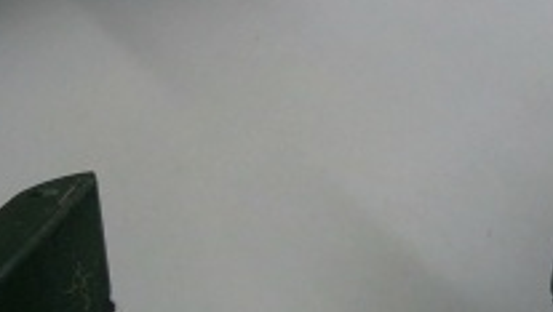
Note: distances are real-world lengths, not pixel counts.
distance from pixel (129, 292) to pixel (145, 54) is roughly 12 cm
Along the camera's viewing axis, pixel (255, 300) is 17 cm out.
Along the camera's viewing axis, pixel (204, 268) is 19 cm out.
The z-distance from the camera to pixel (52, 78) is 28 cm.
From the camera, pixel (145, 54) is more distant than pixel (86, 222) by 17 cm.
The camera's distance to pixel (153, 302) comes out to 18 cm.
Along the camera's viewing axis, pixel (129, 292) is 19 cm out.
